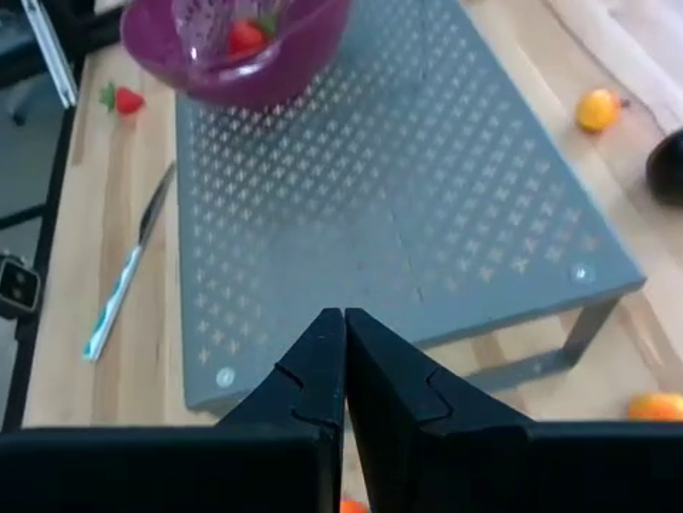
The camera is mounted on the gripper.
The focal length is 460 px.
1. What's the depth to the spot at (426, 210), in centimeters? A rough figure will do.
Approx. 25 centimeters
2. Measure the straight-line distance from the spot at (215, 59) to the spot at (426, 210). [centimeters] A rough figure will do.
Approx. 18 centimeters
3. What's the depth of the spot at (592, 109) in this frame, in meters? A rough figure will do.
Approx. 0.39 meters
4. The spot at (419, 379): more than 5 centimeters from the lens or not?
Yes
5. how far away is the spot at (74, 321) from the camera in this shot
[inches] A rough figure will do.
Approx. 17 inches
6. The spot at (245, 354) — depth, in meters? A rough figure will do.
Approx. 0.23 meters
